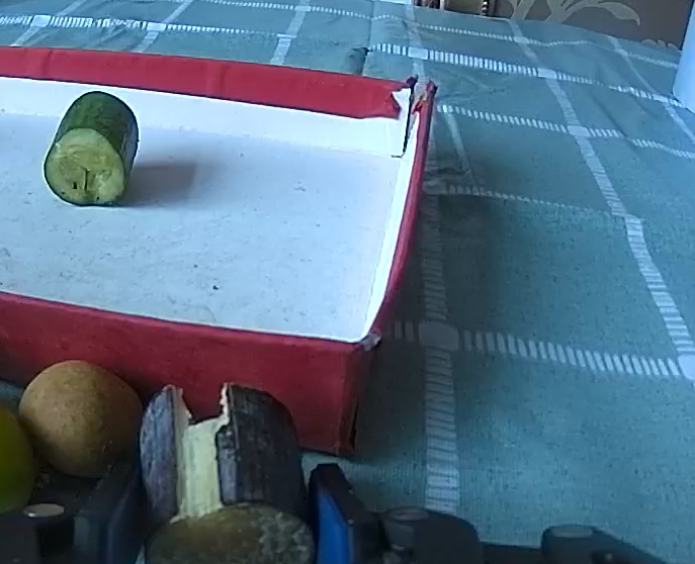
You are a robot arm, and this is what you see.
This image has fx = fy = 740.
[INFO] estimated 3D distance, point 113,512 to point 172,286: 141 mm
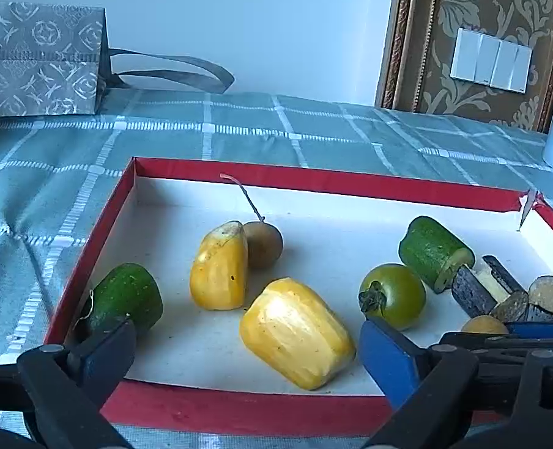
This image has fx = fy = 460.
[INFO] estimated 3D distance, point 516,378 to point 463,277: 161 mm
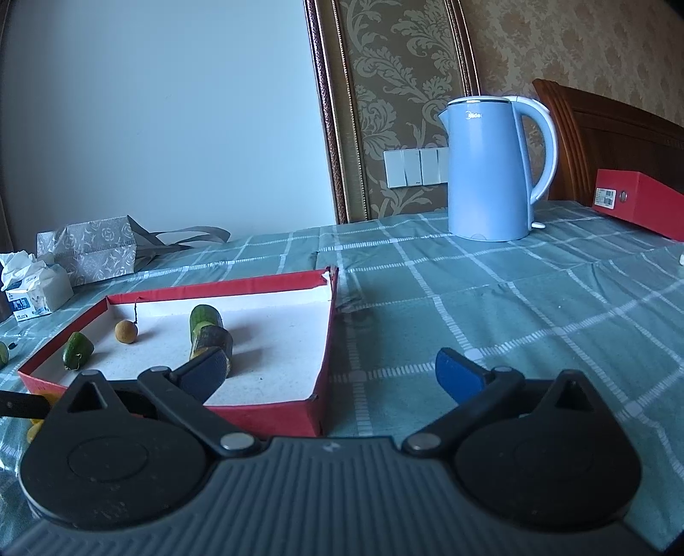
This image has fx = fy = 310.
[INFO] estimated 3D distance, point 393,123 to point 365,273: 455 mm
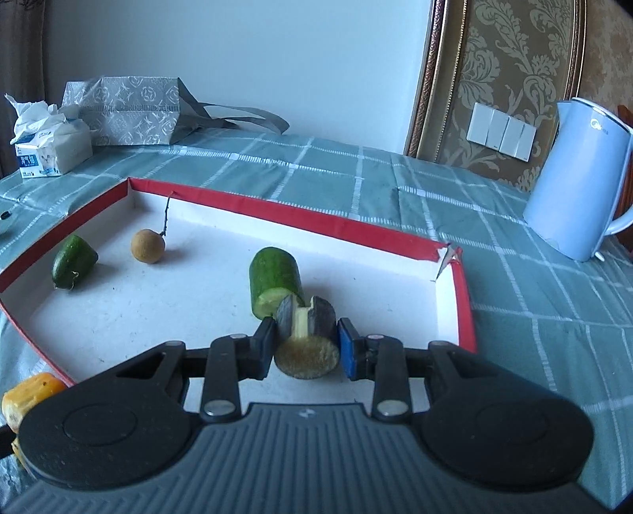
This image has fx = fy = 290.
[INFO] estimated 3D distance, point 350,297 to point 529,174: 645 mm
